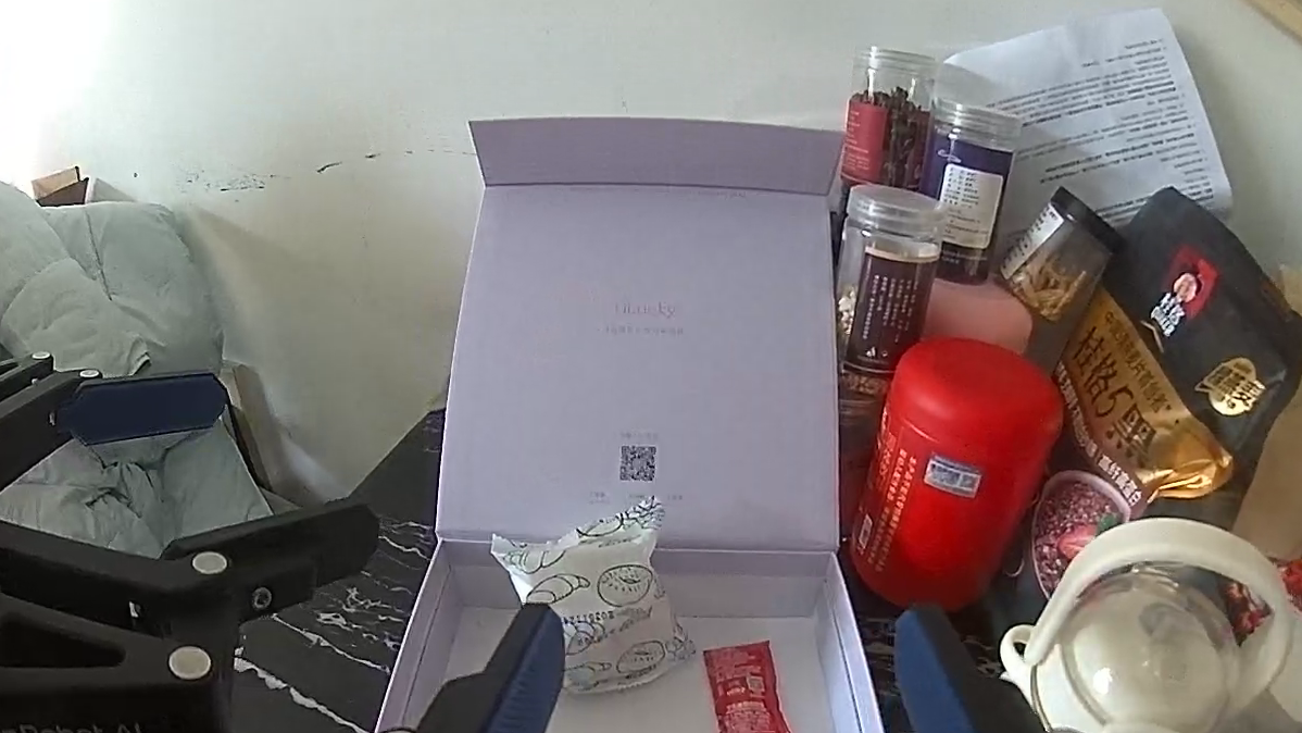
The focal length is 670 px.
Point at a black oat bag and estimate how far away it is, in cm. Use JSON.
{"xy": [1187, 362], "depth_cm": 28.6}
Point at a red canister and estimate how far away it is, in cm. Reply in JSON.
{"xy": [953, 476], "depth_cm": 34.2}
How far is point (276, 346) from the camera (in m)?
0.72
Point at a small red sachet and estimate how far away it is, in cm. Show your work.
Pixel: (749, 705)
Opposite edges: (714, 711), (780, 700)
Span in pixels = sqrt((780 - 714)**2 + (711 - 700)**2) = 67 px
Physical span ~ 3.5 cm
Distance = focal length * physical span / span in pixels = 670 * 3.5 / 67 = 35.0 cm
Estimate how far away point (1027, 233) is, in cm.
41.1
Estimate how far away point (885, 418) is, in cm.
37.8
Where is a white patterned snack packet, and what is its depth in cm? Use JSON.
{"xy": [605, 612], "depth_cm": 30.8}
